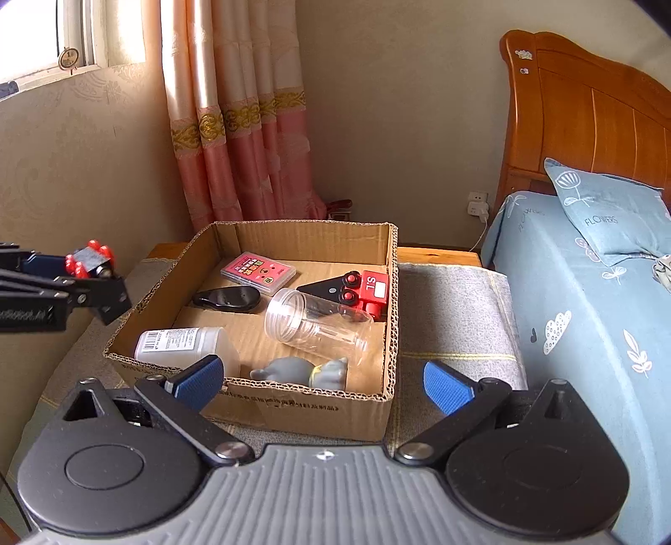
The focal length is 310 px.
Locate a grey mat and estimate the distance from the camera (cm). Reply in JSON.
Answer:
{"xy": [453, 319], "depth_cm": 34.4}

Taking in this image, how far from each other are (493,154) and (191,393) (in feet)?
4.234

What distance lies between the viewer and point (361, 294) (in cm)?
31.8

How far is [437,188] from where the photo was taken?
1.166 meters

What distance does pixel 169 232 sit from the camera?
23.60 inches

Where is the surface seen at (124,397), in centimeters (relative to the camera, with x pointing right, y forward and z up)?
(-6.2, 7.7, -3.4)

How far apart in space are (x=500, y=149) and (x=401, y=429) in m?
1.180

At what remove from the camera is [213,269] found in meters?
0.420

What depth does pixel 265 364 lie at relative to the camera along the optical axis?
11.46 inches

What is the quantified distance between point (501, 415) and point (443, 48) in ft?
3.934

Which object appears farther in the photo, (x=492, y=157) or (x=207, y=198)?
(x=492, y=157)

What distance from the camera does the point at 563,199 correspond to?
0.761 m

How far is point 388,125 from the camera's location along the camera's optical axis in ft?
3.417

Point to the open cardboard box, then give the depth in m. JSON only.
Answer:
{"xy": [294, 403], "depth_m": 0.207}

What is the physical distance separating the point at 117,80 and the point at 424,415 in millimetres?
663

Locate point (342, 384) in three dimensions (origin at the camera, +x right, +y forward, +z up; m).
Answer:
(0.012, 0.224, -0.072)

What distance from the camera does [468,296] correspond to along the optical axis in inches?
14.59

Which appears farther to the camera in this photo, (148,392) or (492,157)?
(492,157)

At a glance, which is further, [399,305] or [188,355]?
[399,305]

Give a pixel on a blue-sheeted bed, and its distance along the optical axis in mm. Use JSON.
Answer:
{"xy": [587, 336], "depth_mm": 463}
